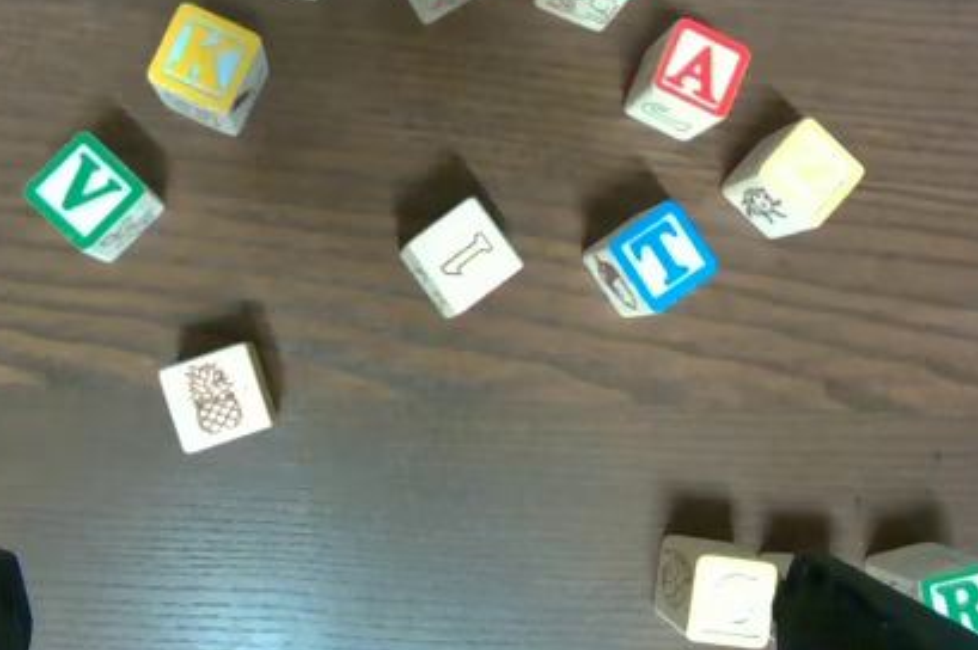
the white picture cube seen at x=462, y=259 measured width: 32 millimeters
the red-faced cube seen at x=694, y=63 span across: 36 millimeters
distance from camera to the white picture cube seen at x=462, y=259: 267 millimeters
